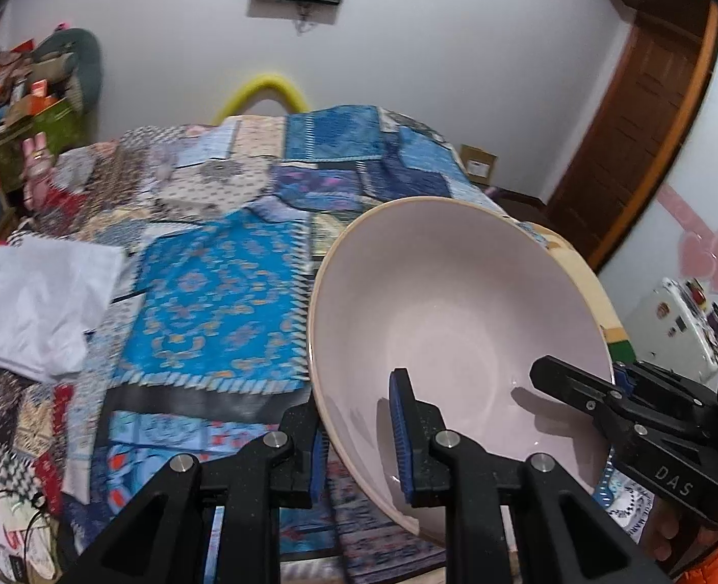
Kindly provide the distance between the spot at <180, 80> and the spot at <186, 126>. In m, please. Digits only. 0.648
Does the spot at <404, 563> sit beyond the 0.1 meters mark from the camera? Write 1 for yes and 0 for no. 1
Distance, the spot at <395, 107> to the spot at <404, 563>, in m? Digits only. 1.778
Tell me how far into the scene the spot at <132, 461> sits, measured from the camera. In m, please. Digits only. 0.176
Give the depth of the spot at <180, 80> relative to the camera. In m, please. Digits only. 1.061
